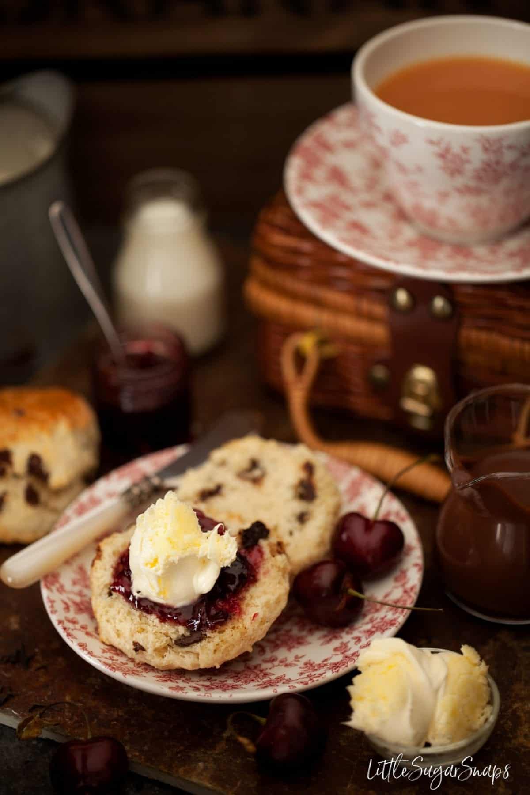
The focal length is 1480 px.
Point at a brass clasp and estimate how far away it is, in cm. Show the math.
Position in the image: (420, 397)
Edges: (419, 364), (421, 429)
Span in pixels = sqrt((421 - 419)^2 + (429 - 364)^2) = 65 px
True span ≈ 3.1 cm
Distance = focal length * true span / span in pixels = 1480 * 3.1 / 65 = 70.6 cm
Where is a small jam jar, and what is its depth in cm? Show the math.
Position in the image: (143, 392)
Edges: (134, 456), (153, 323)
Span in pixels = sqrt((153 - 134)^2 + (456 - 323)^2) = 134 px
True span ≈ 6.5 cm
Distance = focal length * true span / span in pixels = 1480 * 6.5 / 134 = 71.8 cm
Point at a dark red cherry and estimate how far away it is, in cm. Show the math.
Position in the image: (290, 732)
Edges: (276, 766), (304, 695)
Span in pixels = sqrt((304 - 276)^2 + (766 - 695)^2) = 76 px
True span ≈ 2.9 cm
Distance = focal length * true span / span in pixels = 1480 * 2.9 / 76 = 56.5 cm
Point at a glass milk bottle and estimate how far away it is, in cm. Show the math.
Position in the image: (169, 261)
Edges: (152, 170), (193, 353)
Span in pixels = sqrt((193 - 152)^2 + (353 - 170)^2) = 188 px
True span ≈ 10.1 cm
Distance = focal length * true span / span in pixels = 1480 * 10.1 / 188 = 79.5 cm
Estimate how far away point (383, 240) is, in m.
0.687
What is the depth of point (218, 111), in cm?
88.2
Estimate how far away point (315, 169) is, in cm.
73.2
